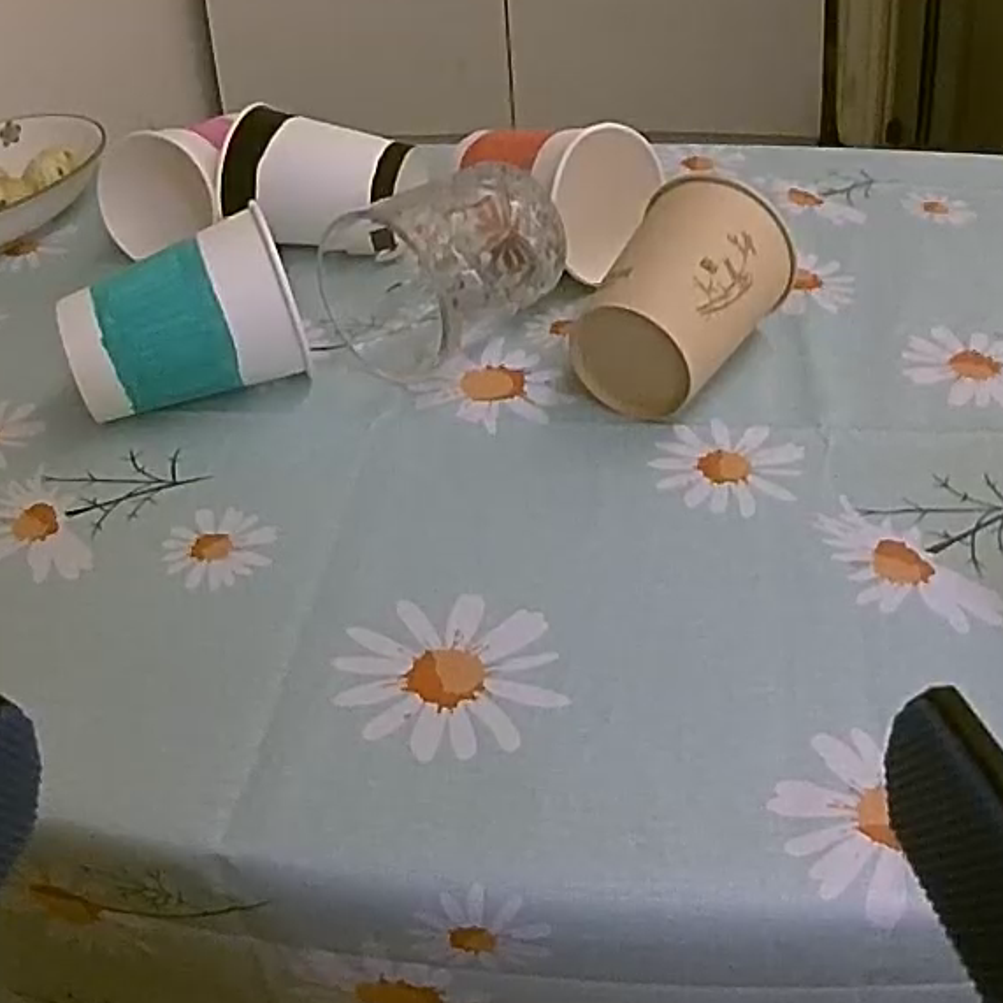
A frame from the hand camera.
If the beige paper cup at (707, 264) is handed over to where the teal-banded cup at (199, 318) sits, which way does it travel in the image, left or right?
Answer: left
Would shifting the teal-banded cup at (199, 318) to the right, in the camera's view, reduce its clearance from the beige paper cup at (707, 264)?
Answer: yes
